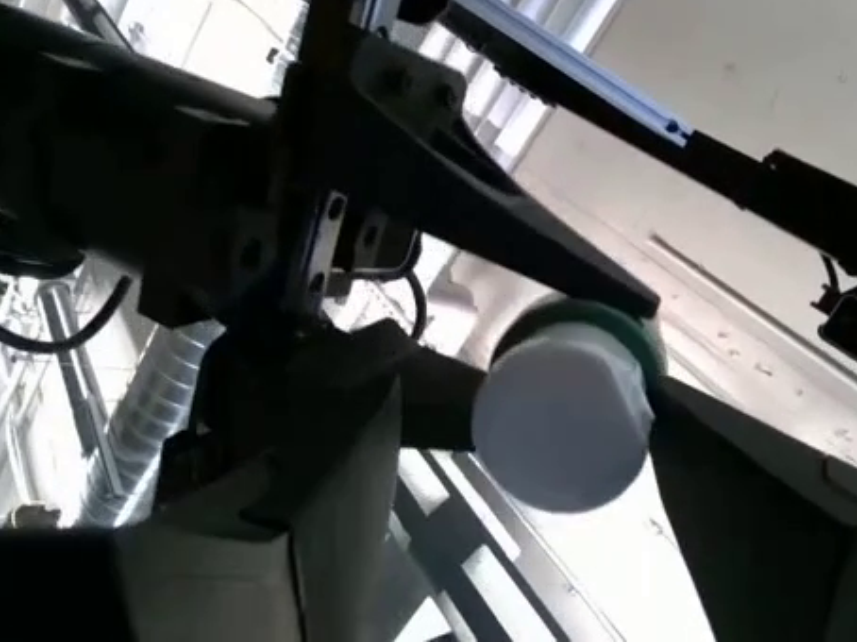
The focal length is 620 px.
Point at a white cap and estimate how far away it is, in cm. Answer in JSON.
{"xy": [561, 412], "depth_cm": 9.2}
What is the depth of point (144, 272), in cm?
14.3
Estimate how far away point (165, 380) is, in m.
2.85
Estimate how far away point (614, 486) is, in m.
0.09
